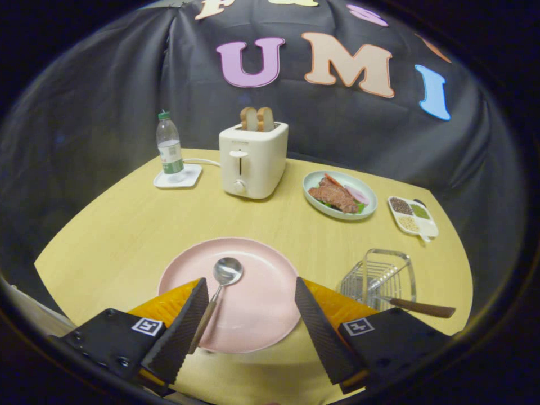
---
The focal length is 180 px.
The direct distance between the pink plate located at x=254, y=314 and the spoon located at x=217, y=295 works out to 0.064 meters.
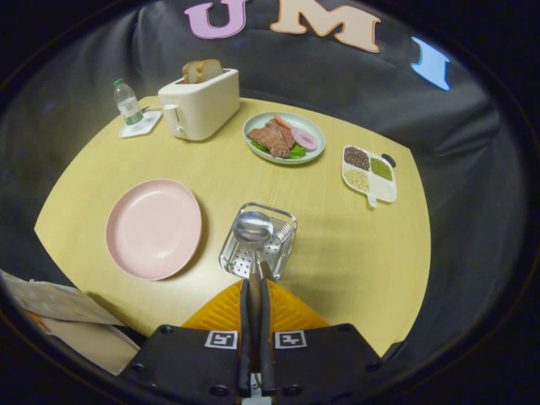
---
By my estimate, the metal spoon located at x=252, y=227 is 0.192 meters from the camera.
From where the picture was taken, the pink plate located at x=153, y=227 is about 0.297 meters away.
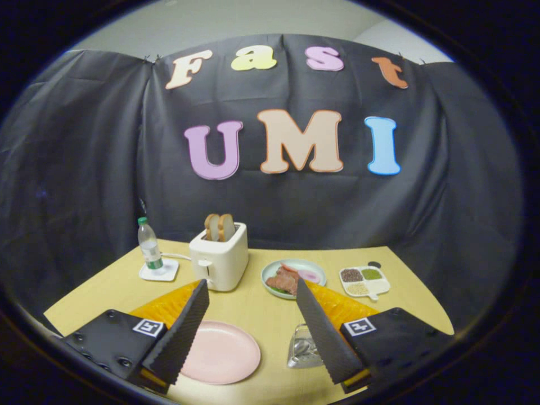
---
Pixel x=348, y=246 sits 0.764 meters from the camera.
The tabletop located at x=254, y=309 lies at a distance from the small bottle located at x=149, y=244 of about 0.389 meters.
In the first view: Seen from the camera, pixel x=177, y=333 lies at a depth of 0.060 meters.
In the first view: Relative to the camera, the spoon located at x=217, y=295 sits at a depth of 0.233 meters.
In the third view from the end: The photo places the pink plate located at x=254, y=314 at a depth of 0.216 meters.
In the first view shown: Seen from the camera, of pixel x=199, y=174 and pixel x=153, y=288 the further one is pixel x=199, y=174.
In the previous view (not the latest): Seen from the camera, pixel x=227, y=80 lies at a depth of 0.347 meters.
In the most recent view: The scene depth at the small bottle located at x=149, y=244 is 0.476 meters.
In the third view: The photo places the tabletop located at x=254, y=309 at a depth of 0.402 meters.
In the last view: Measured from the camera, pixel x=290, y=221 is 0.781 meters away.
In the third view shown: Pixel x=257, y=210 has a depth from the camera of 0.787 meters.
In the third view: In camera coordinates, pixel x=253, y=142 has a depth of 0.710 meters.
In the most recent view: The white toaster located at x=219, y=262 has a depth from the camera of 0.438 meters.
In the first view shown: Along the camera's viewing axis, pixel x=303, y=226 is 0.380 meters out.
